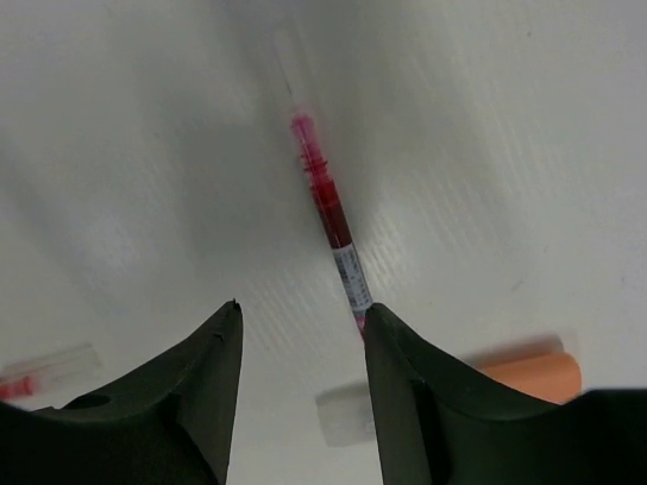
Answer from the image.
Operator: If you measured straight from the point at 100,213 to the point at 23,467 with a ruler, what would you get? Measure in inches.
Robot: about 6 inches
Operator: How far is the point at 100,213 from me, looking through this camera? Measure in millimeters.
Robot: about 183 millimeters
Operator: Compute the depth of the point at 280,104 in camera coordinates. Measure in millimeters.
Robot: about 173 millimeters
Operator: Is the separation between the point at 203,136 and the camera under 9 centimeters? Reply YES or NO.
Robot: NO
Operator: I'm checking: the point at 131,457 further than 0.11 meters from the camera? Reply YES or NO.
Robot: NO
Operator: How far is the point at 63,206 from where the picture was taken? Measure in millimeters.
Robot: about 181 millimeters
